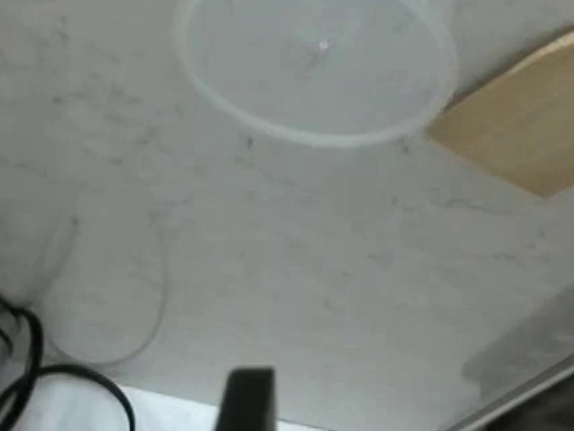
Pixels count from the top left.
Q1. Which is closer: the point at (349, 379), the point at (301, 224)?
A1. The point at (301, 224)

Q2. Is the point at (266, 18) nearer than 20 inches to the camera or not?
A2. Yes

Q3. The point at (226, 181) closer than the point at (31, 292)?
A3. Yes

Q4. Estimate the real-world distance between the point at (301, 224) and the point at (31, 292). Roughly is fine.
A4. ~8 inches

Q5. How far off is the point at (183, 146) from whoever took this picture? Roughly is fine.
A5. ~16 inches

